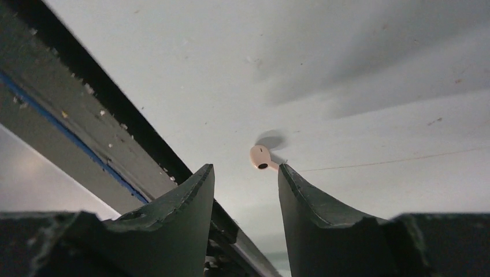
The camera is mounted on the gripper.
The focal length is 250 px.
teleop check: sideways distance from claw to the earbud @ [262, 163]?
right 0.012 m
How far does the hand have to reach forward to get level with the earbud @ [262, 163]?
approximately 0.021 m
